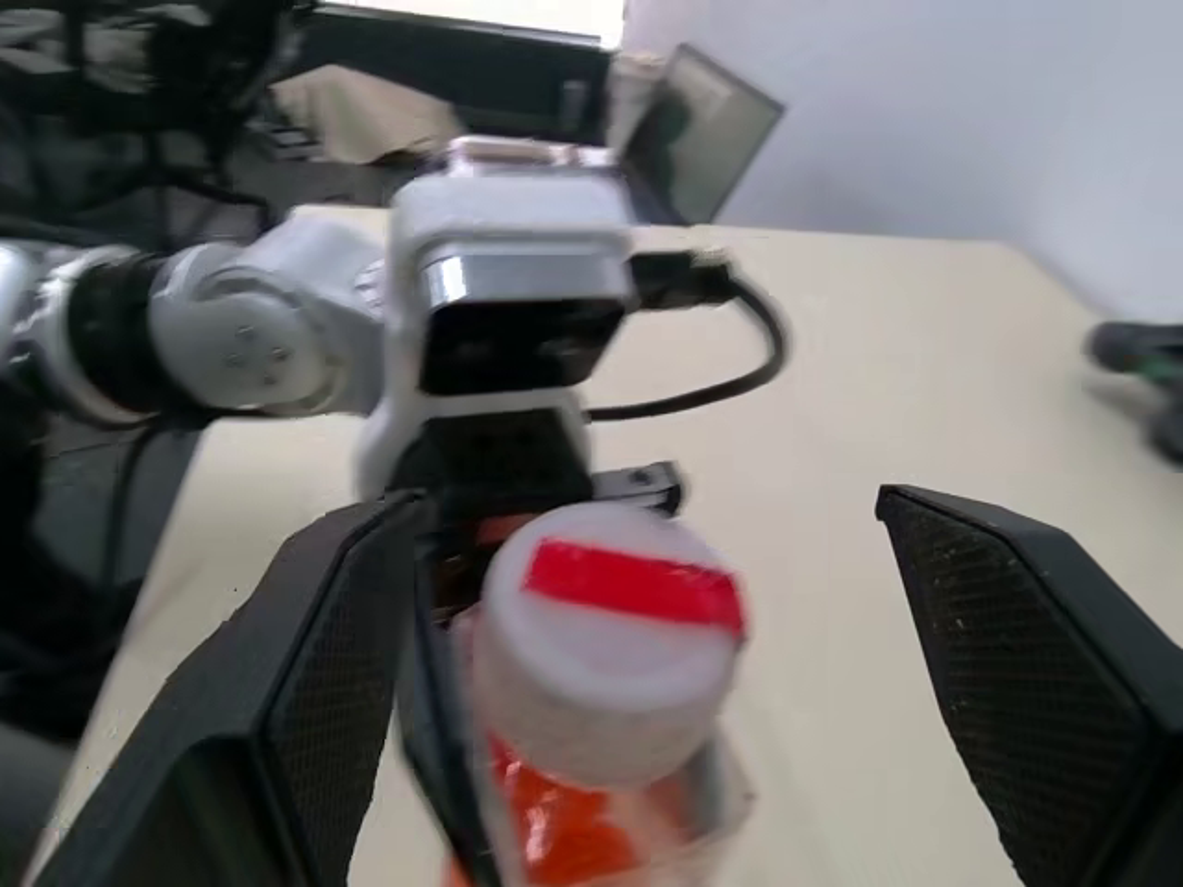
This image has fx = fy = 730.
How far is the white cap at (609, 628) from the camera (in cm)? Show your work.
Actual size ~ 4.3 cm
Endpoints: (571, 780), (639, 509)
Size in pixels = sqrt((639 - 571)**2 + (780 - 509)**2) = 279 px
Depth = focal length * actual size / size in pixels = 730 * 4.3 / 279 = 11.3 cm
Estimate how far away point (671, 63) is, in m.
1.126
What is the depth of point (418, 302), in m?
0.145
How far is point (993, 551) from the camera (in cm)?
7.7
